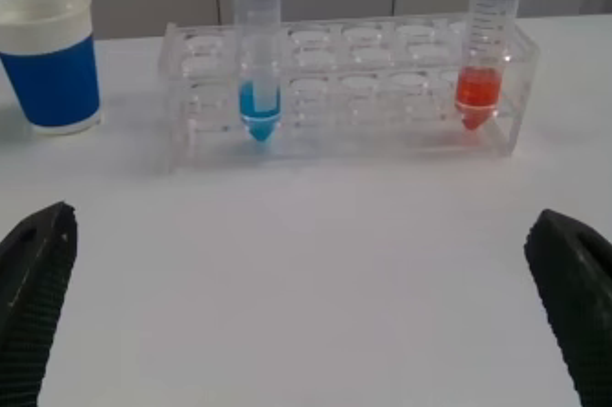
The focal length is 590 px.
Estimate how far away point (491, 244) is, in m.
0.339
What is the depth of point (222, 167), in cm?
41.4
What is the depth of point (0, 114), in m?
0.494
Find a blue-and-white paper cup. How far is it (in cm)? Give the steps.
Position in the image: (39, 22)
Endpoints: (5, 64), (94, 56)
Apparent size = √((94 - 5)² + (64 - 56)²) = 89 px
Physical size ≈ 6.3 cm
Distance from the camera = focal length · physical size / apparent size = 590 · 6.3 / 89 = 41.8 cm
